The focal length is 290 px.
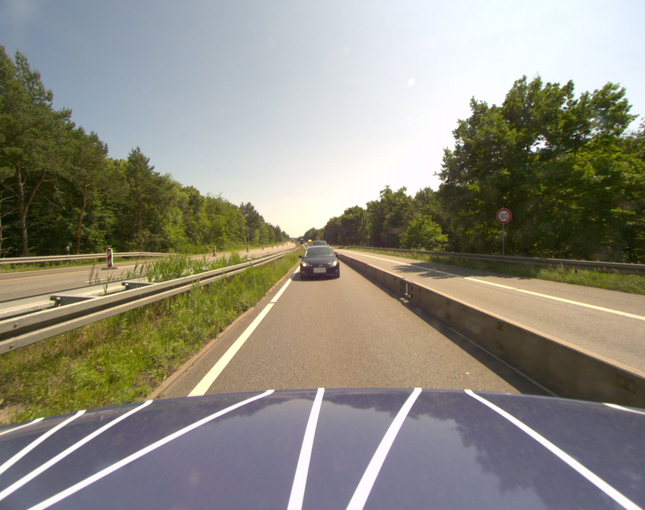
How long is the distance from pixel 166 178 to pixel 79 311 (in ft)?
129

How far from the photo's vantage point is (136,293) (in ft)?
16.3

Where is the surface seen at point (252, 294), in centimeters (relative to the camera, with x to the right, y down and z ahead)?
(-205, 114, 846)

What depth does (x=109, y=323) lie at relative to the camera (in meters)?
3.77

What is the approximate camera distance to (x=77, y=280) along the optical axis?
40.4 ft

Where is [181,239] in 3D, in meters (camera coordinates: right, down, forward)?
(-21.45, -2.44, 43.35)

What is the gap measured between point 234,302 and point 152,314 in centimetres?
162

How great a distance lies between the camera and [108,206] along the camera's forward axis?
29887 millimetres

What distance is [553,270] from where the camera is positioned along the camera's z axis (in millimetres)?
11110

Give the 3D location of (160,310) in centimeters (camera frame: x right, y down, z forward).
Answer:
(-290, 99, 516)

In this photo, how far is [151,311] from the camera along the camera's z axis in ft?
15.6

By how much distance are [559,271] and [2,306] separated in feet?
55.4

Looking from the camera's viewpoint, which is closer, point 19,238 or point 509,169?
point 509,169

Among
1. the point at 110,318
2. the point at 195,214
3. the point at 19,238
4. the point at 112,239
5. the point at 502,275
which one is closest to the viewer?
the point at 110,318

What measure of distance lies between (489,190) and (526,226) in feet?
8.74

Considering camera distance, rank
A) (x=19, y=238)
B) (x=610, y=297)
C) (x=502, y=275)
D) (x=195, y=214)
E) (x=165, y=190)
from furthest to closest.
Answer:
(x=195, y=214), (x=165, y=190), (x=19, y=238), (x=502, y=275), (x=610, y=297)

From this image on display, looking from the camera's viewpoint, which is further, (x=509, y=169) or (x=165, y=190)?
(x=165, y=190)

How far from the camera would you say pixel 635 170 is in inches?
599

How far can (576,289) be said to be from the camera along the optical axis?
914 centimetres

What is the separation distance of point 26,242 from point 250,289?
24.5 m

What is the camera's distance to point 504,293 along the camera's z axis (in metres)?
8.73

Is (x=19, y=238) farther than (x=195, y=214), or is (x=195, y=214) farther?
(x=195, y=214)

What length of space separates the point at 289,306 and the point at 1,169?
2231 cm
